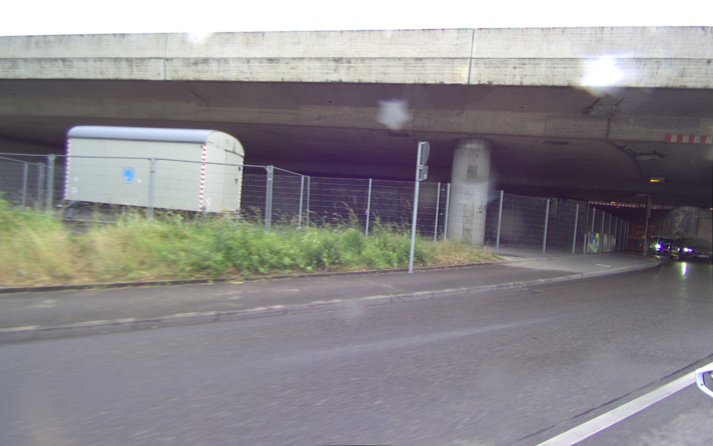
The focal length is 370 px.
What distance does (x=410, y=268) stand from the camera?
9.44 meters

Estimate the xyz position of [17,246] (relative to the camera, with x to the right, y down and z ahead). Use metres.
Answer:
(-5.89, 0.34, 6.30)

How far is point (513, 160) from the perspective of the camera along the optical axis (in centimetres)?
2056

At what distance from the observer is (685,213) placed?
40125 mm

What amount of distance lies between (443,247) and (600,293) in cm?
412

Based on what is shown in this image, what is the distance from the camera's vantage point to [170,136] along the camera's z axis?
35.9 ft

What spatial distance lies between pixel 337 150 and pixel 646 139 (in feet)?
49.9

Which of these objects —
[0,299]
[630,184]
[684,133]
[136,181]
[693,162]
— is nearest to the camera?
[0,299]

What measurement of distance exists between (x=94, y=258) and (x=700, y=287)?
13744 millimetres

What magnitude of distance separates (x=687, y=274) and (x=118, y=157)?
1834cm

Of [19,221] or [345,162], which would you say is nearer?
[19,221]

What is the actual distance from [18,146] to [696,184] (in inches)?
1940

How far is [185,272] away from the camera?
693 cm

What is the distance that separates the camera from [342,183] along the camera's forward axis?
3869 centimetres

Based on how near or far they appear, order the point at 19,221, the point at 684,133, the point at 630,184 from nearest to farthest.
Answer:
the point at 19,221, the point at 684,133, the point at 630,184

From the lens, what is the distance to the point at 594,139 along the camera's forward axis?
14.2 metres

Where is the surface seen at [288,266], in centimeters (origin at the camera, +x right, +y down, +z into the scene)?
(-155, 86, 807)

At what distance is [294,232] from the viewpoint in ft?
30.0

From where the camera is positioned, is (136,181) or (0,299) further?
(136,181)

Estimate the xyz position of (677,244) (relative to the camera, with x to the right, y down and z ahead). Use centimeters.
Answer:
(1996, 112, 2291)

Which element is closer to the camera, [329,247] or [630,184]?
[329,247]

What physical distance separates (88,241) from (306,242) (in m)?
4.30

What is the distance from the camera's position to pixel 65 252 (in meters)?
6.49
